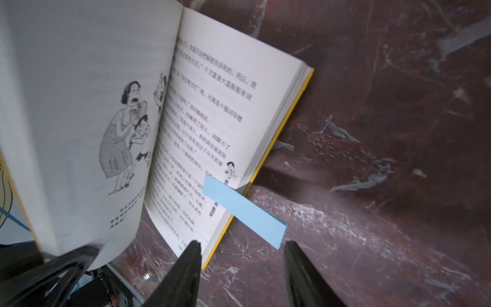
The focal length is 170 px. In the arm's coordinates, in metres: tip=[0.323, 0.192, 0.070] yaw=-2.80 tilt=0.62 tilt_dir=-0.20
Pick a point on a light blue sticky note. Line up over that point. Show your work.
Light blue sticky note: pixel (258, 219)
Spot straight below the gripper: (265, 222)
Error right in the picture ≈ -0.006 m
Error up in the picture ≈ 0.001 m
Picture right, in the arm's axes = (cos(yaw), sin(yaw)) = (cos(-2.80), sin(-2.80)) = (-0.942, -0.335)
Picture up, in the arm's axes = (-sin(yaw), cos(yaw)) = (0.335, -0.942)
Move = error right × picture right + error up × picture up = -0.006 × (-0.942, -0.335) + 0.001 × (0.335, -0.942) = (0.006, 0.001) m
Target = tip + move = (0.323, 0.192) + (0.006, 0.001) = (0.329, 0.193) m
Distance to move = √(0.006² + 0.001²) = 0.006 m
Lined up already (within 0.02 m)? 0.006 < 0.02, so yes
